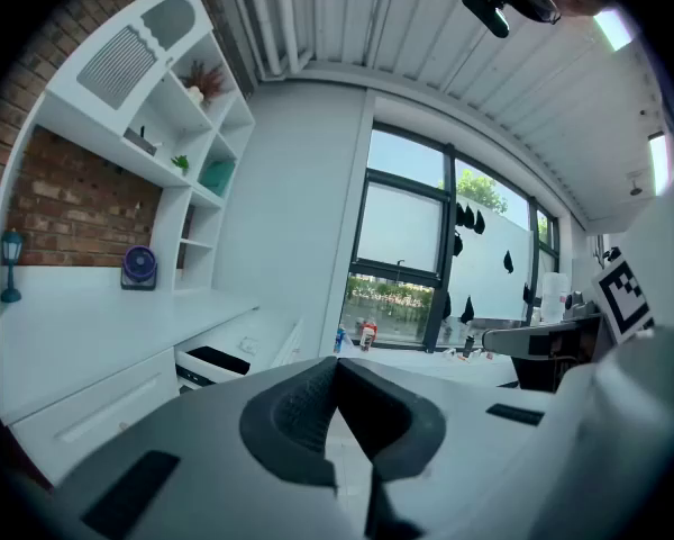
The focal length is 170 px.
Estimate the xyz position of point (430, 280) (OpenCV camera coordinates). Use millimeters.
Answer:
(860, 95, 1441)

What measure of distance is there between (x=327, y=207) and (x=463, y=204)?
154.3 cm

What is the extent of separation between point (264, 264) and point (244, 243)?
0.200 metres

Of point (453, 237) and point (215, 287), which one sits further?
point (453, 237)

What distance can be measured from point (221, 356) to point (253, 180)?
110.0 centimetres

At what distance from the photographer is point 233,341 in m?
0.550

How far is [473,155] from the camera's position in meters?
1.513

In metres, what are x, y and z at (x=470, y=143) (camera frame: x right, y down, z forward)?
(1.505, -1.444, 1.370)

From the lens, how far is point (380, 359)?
117.5cm

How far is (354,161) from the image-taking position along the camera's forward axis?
1111mm

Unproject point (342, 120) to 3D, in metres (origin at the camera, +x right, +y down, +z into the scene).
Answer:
(0.043, -1.197, 1.112)

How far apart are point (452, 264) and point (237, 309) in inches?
71.50

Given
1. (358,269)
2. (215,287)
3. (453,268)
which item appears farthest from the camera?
(453,268)

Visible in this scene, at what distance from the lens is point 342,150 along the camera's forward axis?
3.635 ft

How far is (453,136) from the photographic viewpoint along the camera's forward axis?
1.373 meters

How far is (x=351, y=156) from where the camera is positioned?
1.115 metres

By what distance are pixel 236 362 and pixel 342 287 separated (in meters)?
0.766

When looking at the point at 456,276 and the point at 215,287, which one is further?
the point at 456,276

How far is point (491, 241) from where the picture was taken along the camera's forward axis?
5.172 ft

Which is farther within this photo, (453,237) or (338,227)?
(453,237)

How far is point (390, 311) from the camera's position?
148.0 cm

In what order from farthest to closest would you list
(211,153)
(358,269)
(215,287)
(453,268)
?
(453,268), (358,269), (215,287), (211,153)

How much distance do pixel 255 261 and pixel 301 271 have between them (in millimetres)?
309
